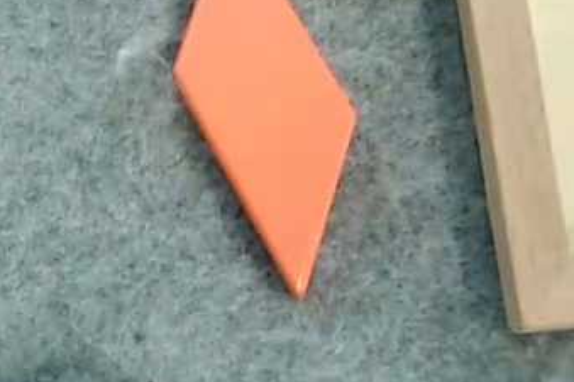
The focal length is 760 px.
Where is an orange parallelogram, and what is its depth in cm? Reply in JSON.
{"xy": [264, 103], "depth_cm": 13.6}
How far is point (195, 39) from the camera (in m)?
0.140
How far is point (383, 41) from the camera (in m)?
0.145
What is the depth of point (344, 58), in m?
0.145
